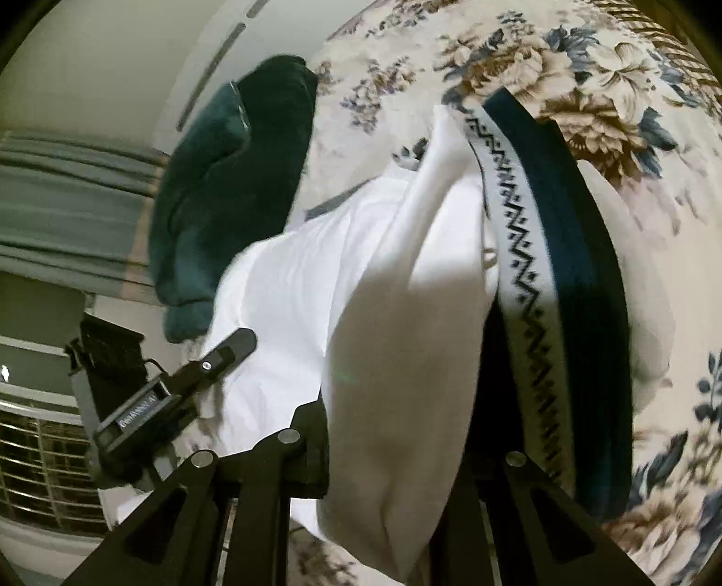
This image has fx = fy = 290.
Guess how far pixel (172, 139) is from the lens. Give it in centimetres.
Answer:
112.5 cm.
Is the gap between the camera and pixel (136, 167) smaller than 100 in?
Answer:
Yes.
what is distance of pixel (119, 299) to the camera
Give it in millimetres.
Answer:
1087 mm.
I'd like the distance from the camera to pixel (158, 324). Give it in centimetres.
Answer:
123.1 cm.
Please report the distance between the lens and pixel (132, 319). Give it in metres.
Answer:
1.127 m.
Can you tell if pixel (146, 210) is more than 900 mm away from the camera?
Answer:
Yes.
